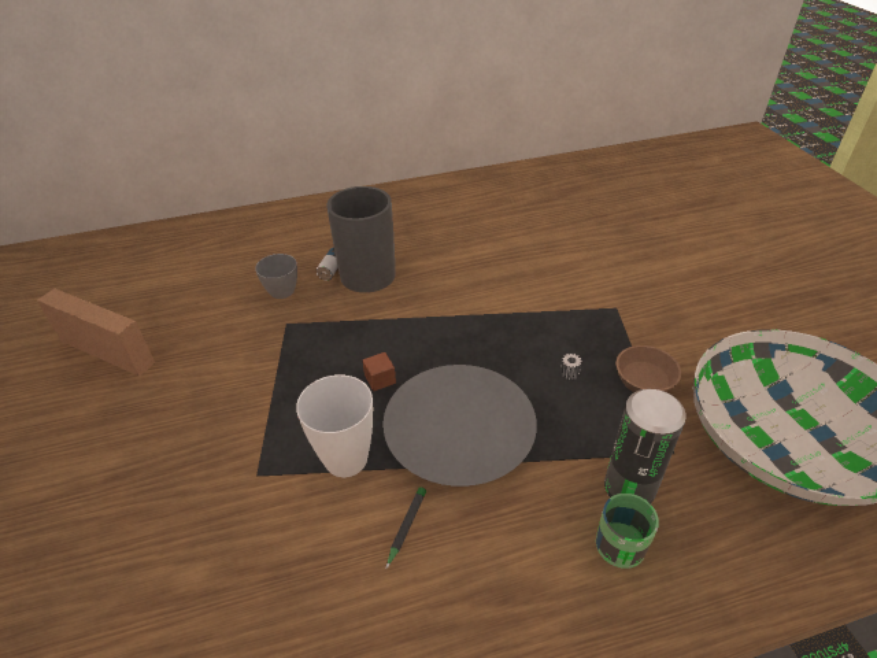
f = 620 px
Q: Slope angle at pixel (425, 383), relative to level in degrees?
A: 25°
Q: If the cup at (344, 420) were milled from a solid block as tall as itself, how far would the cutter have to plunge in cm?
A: 9.4 centimeters
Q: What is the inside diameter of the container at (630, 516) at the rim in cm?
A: 4.6 centimeters
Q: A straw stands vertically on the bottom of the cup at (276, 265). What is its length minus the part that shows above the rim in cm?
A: 4.4 centimeters
